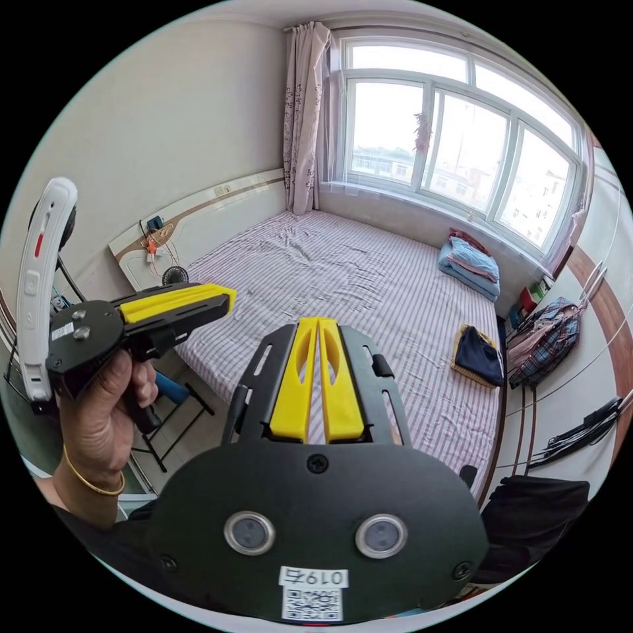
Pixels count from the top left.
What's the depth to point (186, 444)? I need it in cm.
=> Roughly 97.1 centimetres
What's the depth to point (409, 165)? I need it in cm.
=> Roughly 132.5 centimetres
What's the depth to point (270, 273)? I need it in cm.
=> Roughly 124.3 centimetres
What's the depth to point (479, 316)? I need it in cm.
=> Roughly 98.3 centimetres
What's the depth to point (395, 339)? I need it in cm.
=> Roughly 90.7 centimetres
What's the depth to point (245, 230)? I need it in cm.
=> Roughly 161.5 centimetres
